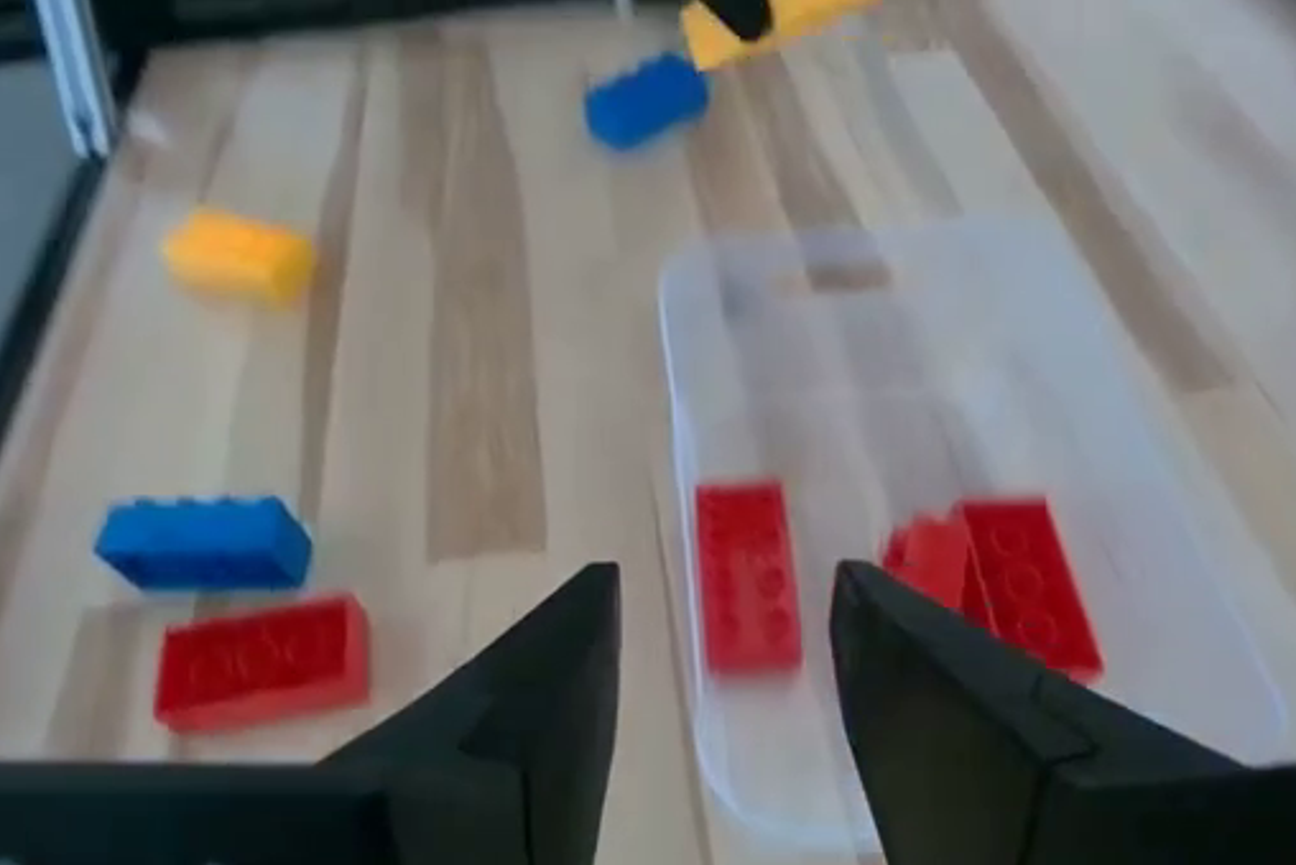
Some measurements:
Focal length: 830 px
Teleop here, how wide is the yellow block at (x=233, y=253) so I can set the jaws? Answer: About 3.6 cm
Can you estimate how wide the small red studded plastic brick at (x=266, y=667) actually is? Answer: About 3.4 cm
checking depth order, the small red studded plastic brick at (x=266, y=667) or the yellow block at (x=233, y=253) nearer the camera? Answer: The small red studded plastic brick
Determine the length of the yellow block at (x=233, y=253). Answer: About 7.1 cm
Work out how long the small red studded plastic brick at (x=266, y=667) is. Answer: About 6.6 cm
Looking at this photo, what's the depth of the blue brick at (x=192, y=544)? Answer: About 28.7 cm
